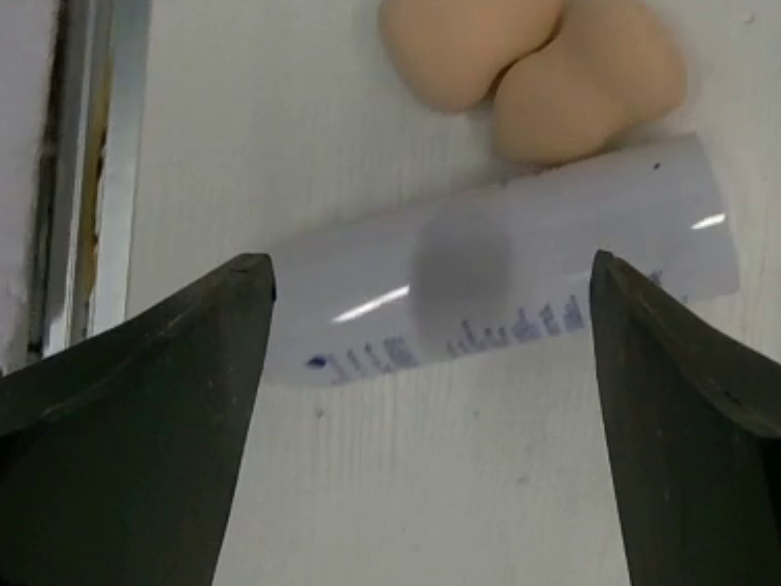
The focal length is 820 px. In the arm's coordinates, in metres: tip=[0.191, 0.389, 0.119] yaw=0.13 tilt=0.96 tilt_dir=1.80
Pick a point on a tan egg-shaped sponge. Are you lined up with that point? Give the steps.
Tan egg-shaped sponge: at (455, 25)
Spot straight below the gripper: (471, 262)
Offset right in the picture ≈ -0.006 m
Offset up in the picture ≈ 0.062 m
Picture right, in the arm's axes = (cos(yaw), sin(yaw)) = (cos(0.13), sin(0.13)) = (0.992, 0.130)
Picture up, in the arm's axes = (-sin(yaw), cos(yaw)) = (-0.130, 0.992)
Move = offset right · picture right + offset up · picture up = -0.006 · (0.992, 0.130) + 0.062 · (-0.130, 0.992) = (-0.014, 0.061) m
Target = tip + move = (0.191, 0.389) + (-0.014, 0.061) = (0.177, 0.450) m
Length of the move = √((-0.014)² + 0.061²) = 0.063 m
Lined up (within 0.02 m)? 0.063 ≥ 0.02, so no
